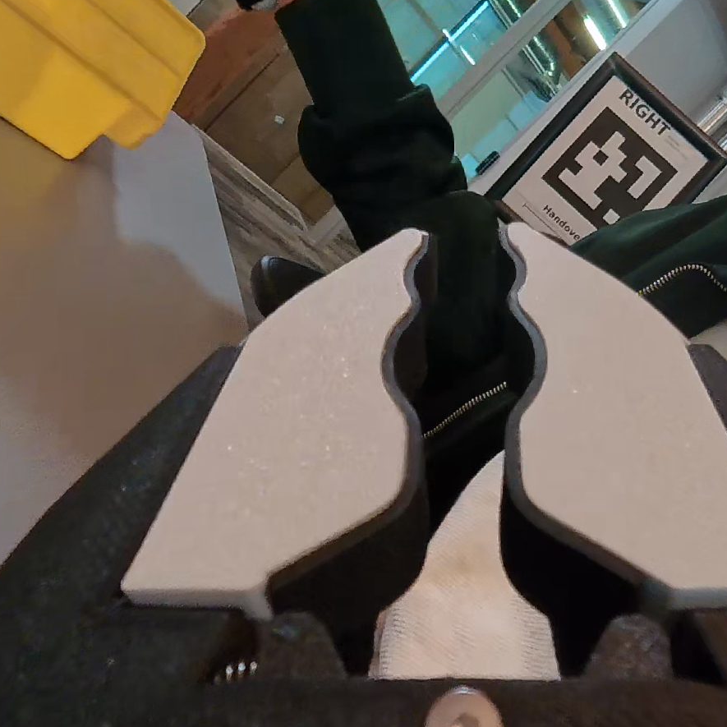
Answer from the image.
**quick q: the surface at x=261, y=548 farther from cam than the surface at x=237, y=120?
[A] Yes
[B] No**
B

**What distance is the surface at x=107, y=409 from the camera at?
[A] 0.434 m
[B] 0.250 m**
B

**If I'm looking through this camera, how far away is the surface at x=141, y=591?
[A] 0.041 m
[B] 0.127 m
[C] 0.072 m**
C

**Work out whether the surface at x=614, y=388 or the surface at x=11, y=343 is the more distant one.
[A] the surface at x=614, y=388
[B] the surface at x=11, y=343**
B

